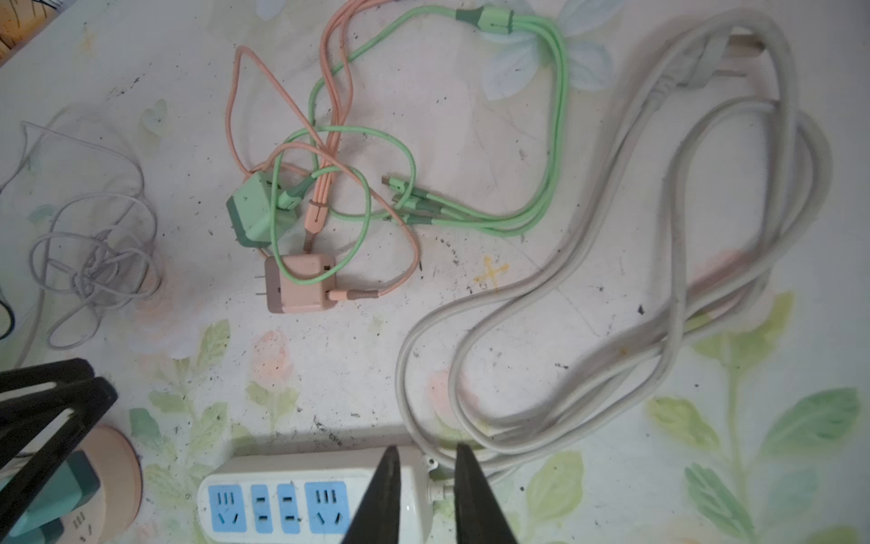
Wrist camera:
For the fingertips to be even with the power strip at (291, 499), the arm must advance 7 cm.
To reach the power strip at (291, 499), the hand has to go left.
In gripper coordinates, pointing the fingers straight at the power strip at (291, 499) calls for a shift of 10 cm left and 15 cm down.
